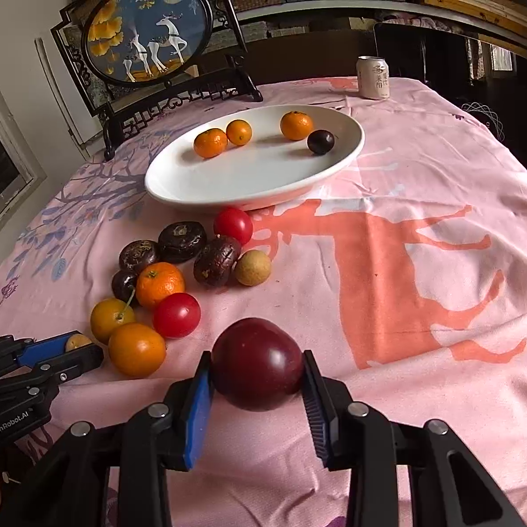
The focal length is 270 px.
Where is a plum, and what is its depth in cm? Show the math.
Location: (258, 363)
Opposite edges: (211, 363), (304, 363)
Apparent size = 304 - 211 = 93 px
Actual size ~ 3.6 cm
Distance from the camera = focal length * actual size / apparent size = 270 * 3.6 / 93 = 10.5 cm
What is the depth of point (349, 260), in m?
0.19
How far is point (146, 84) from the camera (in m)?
0.47
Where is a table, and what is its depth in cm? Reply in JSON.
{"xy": [462, 275], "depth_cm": 15.3}
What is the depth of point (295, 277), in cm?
19.1
